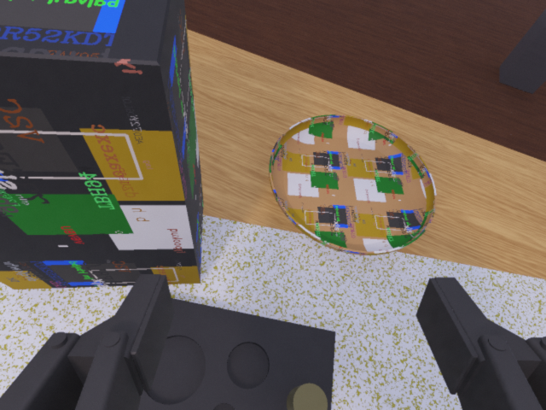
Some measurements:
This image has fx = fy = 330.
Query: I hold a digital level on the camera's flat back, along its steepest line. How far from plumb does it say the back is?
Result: 57°
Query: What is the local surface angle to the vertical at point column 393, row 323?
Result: 90°
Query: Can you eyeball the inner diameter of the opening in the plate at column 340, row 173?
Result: 15.4 cm
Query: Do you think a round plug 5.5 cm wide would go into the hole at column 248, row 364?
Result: no
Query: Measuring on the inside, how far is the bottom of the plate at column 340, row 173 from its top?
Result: 1.7 cm
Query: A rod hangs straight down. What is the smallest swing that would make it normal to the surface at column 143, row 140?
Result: 90°
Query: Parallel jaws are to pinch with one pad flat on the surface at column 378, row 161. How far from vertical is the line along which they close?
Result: 0°
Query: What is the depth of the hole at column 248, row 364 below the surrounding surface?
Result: 0.5 cm
